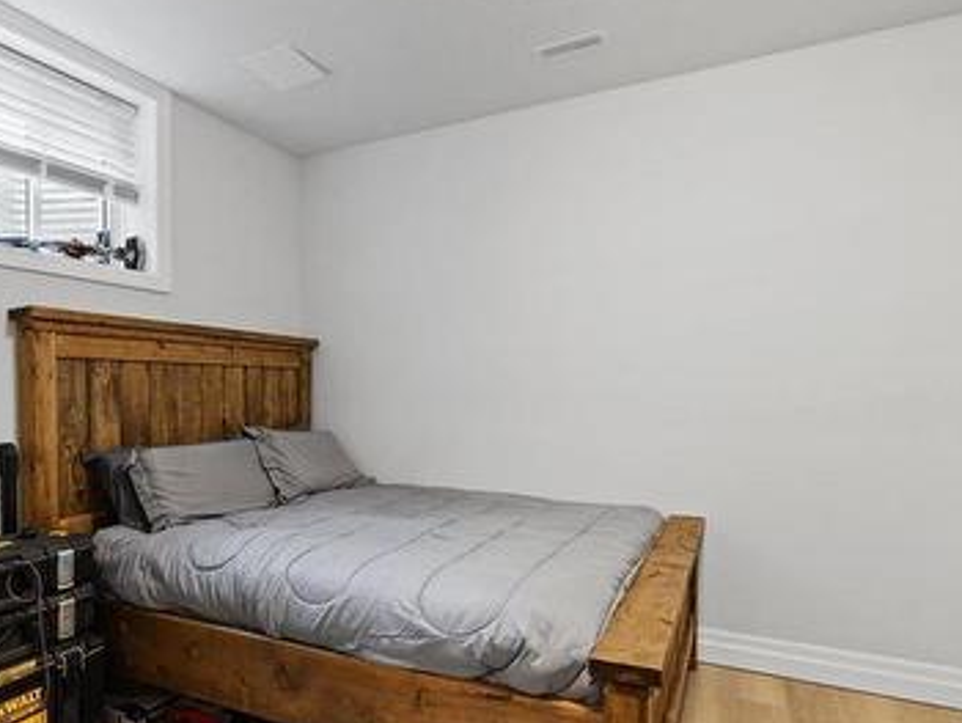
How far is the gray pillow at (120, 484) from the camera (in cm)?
222.9
